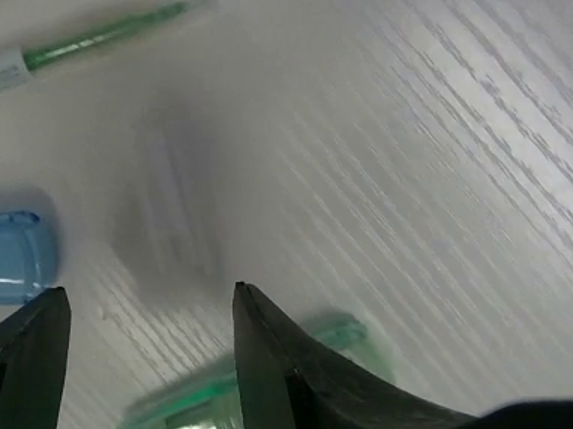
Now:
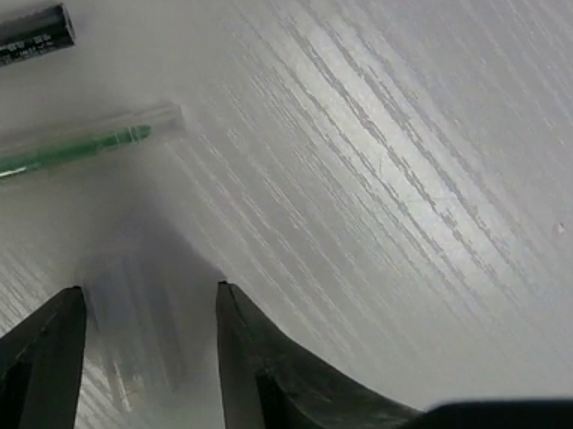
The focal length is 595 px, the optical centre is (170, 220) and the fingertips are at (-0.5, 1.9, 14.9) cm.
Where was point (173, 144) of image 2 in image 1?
[207, 19]
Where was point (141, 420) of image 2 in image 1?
[183, 295]
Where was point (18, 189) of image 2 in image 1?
[74, 66]
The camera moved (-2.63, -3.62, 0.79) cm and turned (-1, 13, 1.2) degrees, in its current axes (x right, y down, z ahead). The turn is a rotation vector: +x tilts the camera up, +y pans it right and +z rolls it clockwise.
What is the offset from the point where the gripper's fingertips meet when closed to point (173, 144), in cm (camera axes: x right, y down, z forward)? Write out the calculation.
In image 1: (207, 19)
Lens distortion: small
Without the rotation = (207, 19) rotated by (1, -13, -1.2) degrees = (66, 5)
Shift in y = 5 − 144 = -139 px
Pixels from centre = 5 − 220 = -215 px
Depth = (focal length × move down − pixels from centre × move ahead) / shift = (595 × (-3.62) − (-215) × 0.79) / (-139) = (-2153.9 − (-169.85)) / (-139) = -1984.05 / (-139) = 14.3 cm
Right of the camera = (x − centre x) × depth / focal length = (173 − 170) × 14.3 / 595 = 0.1 cm
Down from the camera = (y − centre y) × depth / focal length = (144 − 220) × 14.3 / 595 = -1.8 cm
From the fingertips = (right, down, depth) − fingertips = (0.1, -1.8, 14.3) − (-0.5, 1.9, 14.9) = (0.6, -3.7, -0.6) cm
Between the fingers? no
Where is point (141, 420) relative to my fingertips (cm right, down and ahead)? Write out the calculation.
In image 1: (183, 295)
Lens distortion: small
Without the rotation = (183, 295) rotated by (1, -13, -1.2) degrees = (48, 287)
Shift in y = 287 − 420 = -133 px
Pixels from centre = 287 − 220 = 67 px
Depth = (focal length × move down − pixels from centre × move ahead) / shift = (595 × (-3.62) − 67 × 0.79) / (-133) = (-2153.9 − 52.93) / (-133) = -2206.83 / (-133) = 16.6 cm
Right of the camera = (x − centre x) × depth / focal length = (141 − 170) × 16.6 / 595 = -0.8 cm
Down from the camera = (y − centre y) × depth / focal length = (420 − 220) × 16.6 / 595 = 5.6 cm
From the fingertips = (right, down, depth) − fingertips = (-0.8, 5.6, 16.6) − (-0.5, 1.9, 14.9) = (-0.3, 3.7, 1.7) cm
Between the fingers? no
